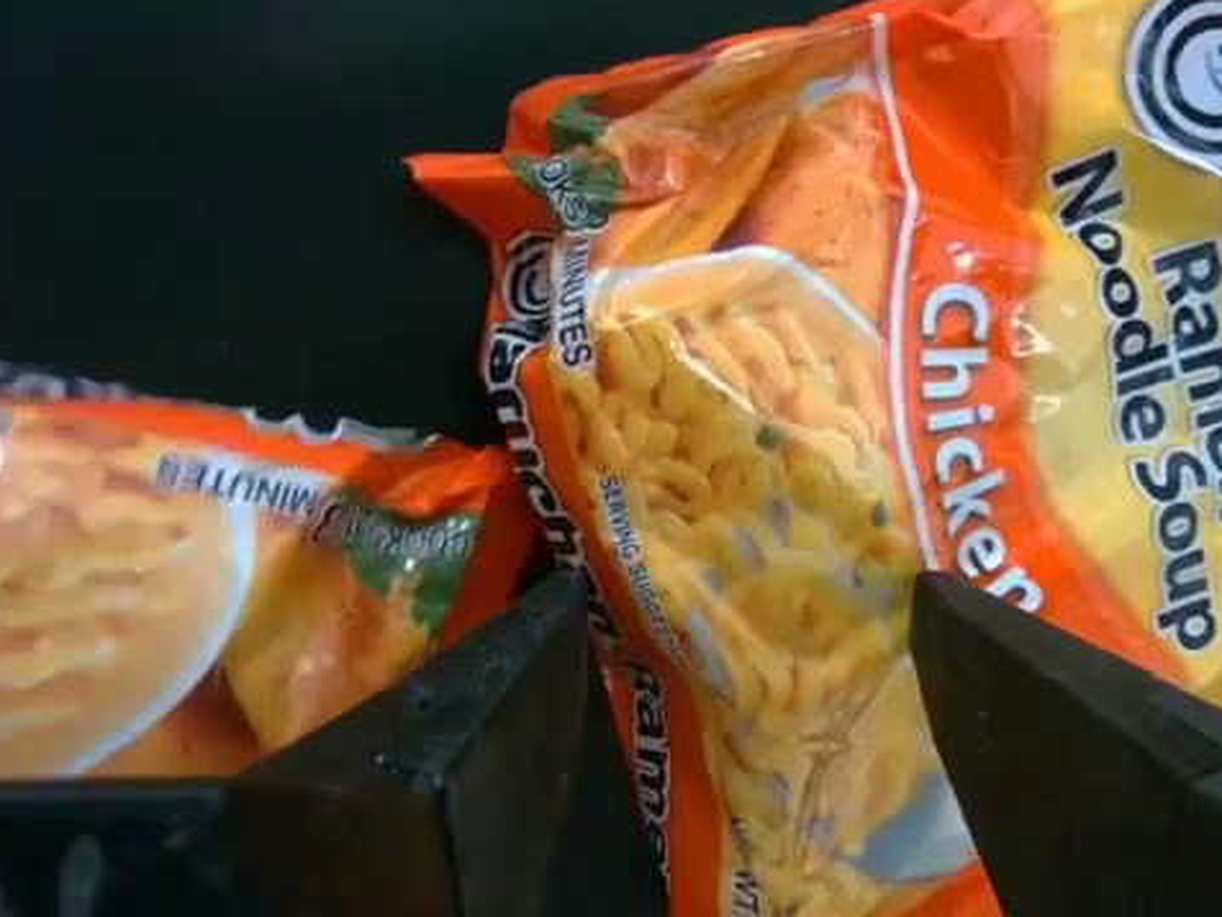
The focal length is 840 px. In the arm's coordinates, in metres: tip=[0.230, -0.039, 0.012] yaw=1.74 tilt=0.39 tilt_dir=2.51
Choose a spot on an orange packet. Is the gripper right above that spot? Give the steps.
Orange packet: pixel (928, 481)
Spot straight below the gripper: (754, 607)
Offset right in the image ≈ 0.019 m
Offset up in the image ≈ 0.017 m
Image right, in the arm's axes = (cos(yaw), sin(yaw)) = (cos(1.74), sin(1.74)) = (-0.168, 0.986)
Image up, in the arm's axes = (-sin(yaw), cos(yaw)) = (-0.986, -0.168)
Move = offset right · image right + offset up · image up = 0.019 · (-0.168, 0.986) + 0.017 · (-0.986, -0.168) = (-0.020, 0.016) m
New position = tip + move = (0.230, -0.039) + (-0.020, 0.016) = (0.210, -0.023) m
Length of the move = √((-0.020)² + 0.016²) = 0.026 m
Lined up (within 0.02 m)? 0.026 ≥ 0.02, so no
